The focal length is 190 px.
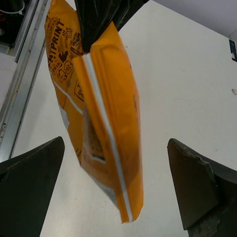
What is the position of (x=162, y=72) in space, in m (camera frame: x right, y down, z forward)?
(0.134, -0.140, 0.592)

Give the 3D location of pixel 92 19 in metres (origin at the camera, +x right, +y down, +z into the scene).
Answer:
(-0.028, -0.106, 0.210)

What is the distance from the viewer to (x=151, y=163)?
0.475 m

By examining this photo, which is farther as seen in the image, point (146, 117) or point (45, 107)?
point (146, 117)

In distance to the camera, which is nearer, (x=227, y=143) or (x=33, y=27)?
(x=33, y=27)

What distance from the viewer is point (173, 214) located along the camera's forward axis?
0.452 metres

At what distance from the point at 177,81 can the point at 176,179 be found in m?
0.526

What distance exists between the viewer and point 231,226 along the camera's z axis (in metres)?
0.066

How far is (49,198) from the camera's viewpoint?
0.125m

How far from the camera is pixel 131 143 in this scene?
14.4 cm

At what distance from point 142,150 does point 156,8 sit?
527 mm

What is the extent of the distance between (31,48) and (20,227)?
0.459 m

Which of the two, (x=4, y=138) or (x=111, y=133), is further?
(x=4, y=138)

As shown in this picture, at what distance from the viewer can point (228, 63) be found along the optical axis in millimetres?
749

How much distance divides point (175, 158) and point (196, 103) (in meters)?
0.526

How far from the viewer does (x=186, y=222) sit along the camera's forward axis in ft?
0.346

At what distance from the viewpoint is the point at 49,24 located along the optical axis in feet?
0.834
